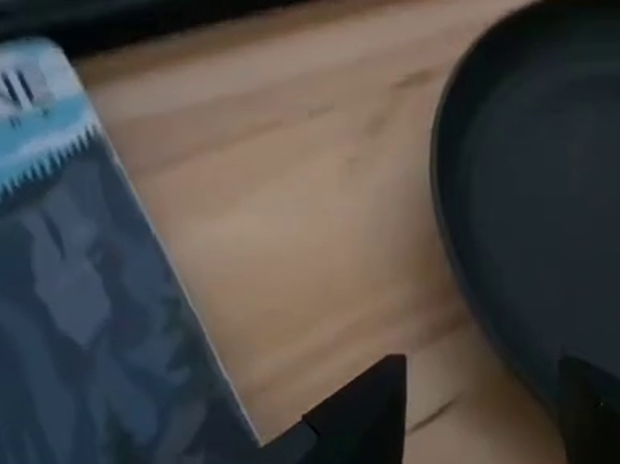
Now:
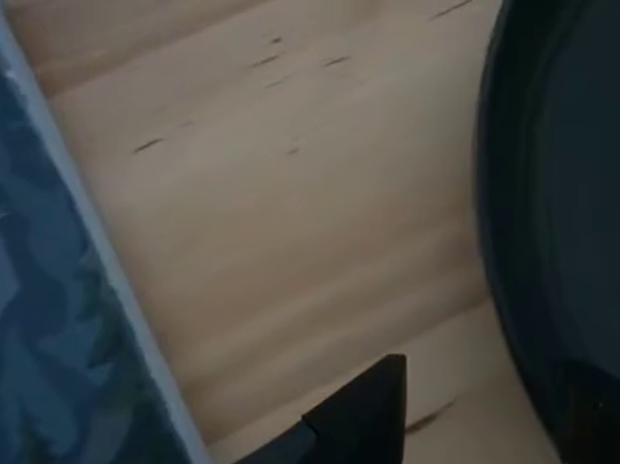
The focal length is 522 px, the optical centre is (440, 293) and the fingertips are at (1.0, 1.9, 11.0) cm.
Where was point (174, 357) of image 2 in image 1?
[233, 366]
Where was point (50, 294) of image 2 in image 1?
[136, 316]
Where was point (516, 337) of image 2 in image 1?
[498, 341]
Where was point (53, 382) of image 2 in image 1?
[137, 384]
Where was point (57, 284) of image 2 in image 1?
[142, 308]
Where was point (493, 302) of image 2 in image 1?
[478, 316]
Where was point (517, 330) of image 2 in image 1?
[498, 335]
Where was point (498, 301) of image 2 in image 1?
[479, 315]
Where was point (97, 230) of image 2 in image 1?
[175, 267]
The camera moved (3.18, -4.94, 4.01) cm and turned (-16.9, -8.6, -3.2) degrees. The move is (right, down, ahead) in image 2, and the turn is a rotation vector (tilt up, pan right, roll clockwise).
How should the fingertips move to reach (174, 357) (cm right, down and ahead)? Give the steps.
In image 1: (233, 366)
Lens distortion: small
Corrected for the turn = (233, 366) rotated by (16.9, 8.6, 3.2) degrees = (319, 202)
Parallax in y = 202 - 357 = -155 px
Pixels from centre = 202 - 293 = -91 px
Depth = (focal length * move down - pixels from centre * move ahead) / parallax = (522 * (-4.94) - (-91) * 4.01) / (-155) = (-2578.68 - (-364.91)) / (-155) = -2213.77 / (-155) = 14.3 cm
Right of the camera = (x - centre x) * depth / focal length = (174 - 440) * 14.3 / 522 = -7.3 cm
Down from the camera = (y - centre y) * depth / focal length = (357 - 293) * 14.3 / 522 = 1.8 cm
From the fingertips = (right, down, depth) - fingertips = (-7.3, 1.8, 14.3) - (1.0, 1.9, 11.0) = (-8.3, -0.1, 3.3) cm
Is that point where the fingertips would close? no
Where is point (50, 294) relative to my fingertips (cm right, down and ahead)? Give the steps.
In image 1: (136, 316)
Lens distortion: small
Corrected for the turn = (136, 316) rotated by (16.9, 8.6, 3.2) degrees = (229, 148)
Parallax in x = 229 - 50 = 179 px
Pixels from centre = 229 - 440 = -211 px
Depth = (focal length * move right - pixels from centre * move ahead) / parallax = (522 * 3.18 - (-211) * 4.01) / 179 = (1659.96 - (-846.11)) / 179 = 2506.07 / 179 = 14.0 cm
Right of the camera = (x - centre x) * depth / focal length = (50 - 440) * 14.0 / 522 = -10.5 cm
Down from the camera = (y - centre y) * depth / focal length = (294 - 293) * 14.0 / 522 = 0.0 cm
From the fingertips = (right, down, depth) - fingertips = (-10.5, 0.0, 14.0) - (1.0, 1.9, 11.0) = (-11.5, -1.9, 3.0) cm
Is that point where the fingertips would close? no
